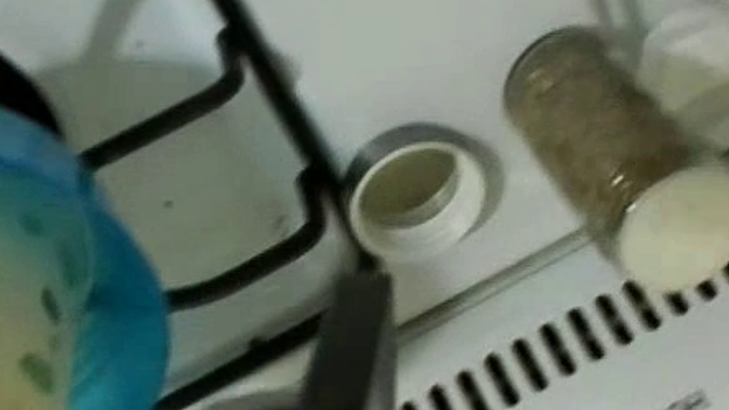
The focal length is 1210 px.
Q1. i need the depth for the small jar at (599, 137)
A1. about 342 millimeters

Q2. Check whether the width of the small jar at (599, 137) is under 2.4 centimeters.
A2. no

